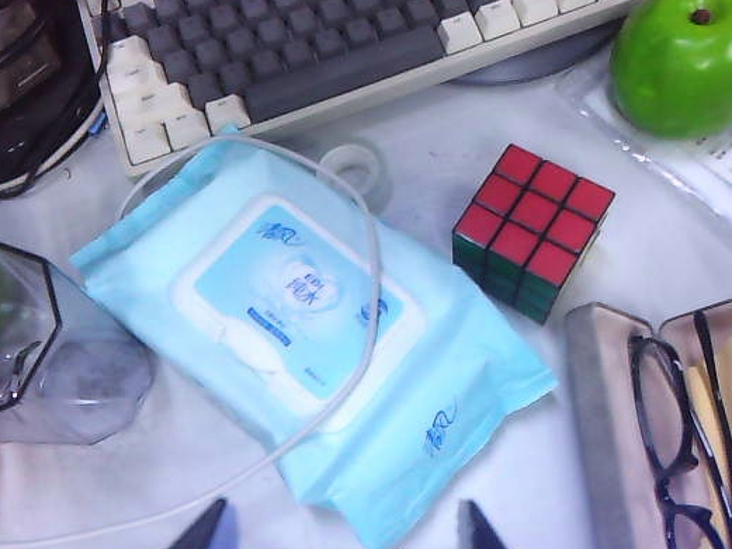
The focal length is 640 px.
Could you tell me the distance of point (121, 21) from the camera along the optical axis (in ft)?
1.279

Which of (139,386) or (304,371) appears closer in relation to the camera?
(304,371)

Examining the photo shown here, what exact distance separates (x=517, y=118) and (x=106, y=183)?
10.10 inches

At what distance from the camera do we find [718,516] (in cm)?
26.1

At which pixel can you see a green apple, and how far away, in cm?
(690,58), 30.0 cm

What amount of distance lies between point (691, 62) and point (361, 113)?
188mm

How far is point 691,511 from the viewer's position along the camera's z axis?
26.3 cm

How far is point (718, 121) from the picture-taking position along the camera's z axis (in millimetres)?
321

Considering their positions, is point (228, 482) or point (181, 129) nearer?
point (228, 482)

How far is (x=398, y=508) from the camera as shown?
283mm

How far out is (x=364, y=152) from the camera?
14.50 inches

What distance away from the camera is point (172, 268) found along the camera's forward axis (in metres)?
0.328

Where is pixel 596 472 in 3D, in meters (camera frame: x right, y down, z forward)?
(0.105, 0.091, 0.289)

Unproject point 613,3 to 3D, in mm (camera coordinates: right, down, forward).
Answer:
(143, -157, 357)

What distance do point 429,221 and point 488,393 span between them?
11.3cm

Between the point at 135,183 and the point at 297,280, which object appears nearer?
the point at 297,280

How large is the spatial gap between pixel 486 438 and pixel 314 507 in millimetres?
92

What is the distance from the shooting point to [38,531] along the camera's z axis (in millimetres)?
337

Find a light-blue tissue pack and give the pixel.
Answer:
[297, 336]
